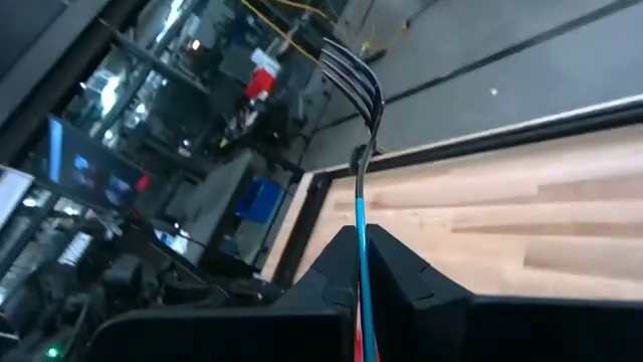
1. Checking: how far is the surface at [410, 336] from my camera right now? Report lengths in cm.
5.8 cm.
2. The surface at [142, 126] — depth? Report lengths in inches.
133.5 in.
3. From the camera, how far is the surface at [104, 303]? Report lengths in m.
0.462 m.
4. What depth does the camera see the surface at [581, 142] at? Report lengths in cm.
41.4 cm.
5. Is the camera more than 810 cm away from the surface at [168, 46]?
No.
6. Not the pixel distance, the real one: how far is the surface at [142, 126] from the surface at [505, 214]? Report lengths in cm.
372.4 cm.
